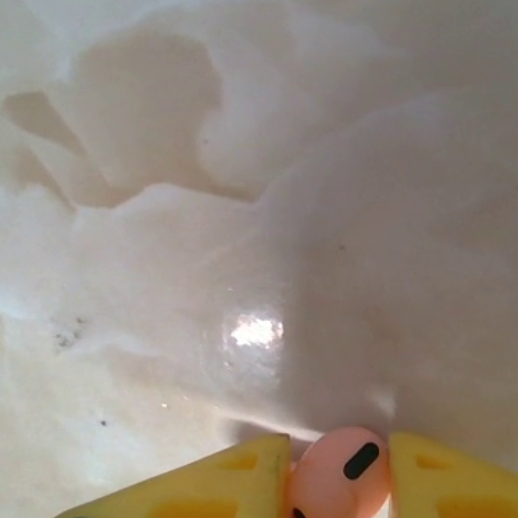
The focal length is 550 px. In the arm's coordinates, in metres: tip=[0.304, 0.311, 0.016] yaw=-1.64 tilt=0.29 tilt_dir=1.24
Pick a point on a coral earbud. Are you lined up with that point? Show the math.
Coral earbud: at (339, 483)
Going straight down, the gripper lands at: (338, 460)
Gap right in the picture ≈ 0.002 m
Gap up in the picture ≈ 0.004 m
Picture right, in the arm's axes = (cos(yaw), sin(yaw)) = (cos(-1.64), sin(-1.64)) = (-0.069, -0.998)
Picture up, in the arm's axes = (-sin(yaw), cos(yaw)) = (0.998, -0.069)
Move = gap right × picture right + gap up × picture up = 0.002 × (-0.069, -0.998) + 0.004 × (0.998, -0.069) = (0.004, -0.002) m
New position = tip + move = (0.304, 0.311) + (0.004, -0.002) = (0.308, 0.309) m
Length of the move = √(0.004² + (-0.002)²) = 0.004 m
Lined up (within 0.02 m)? 0.004 < 0.02, so yes
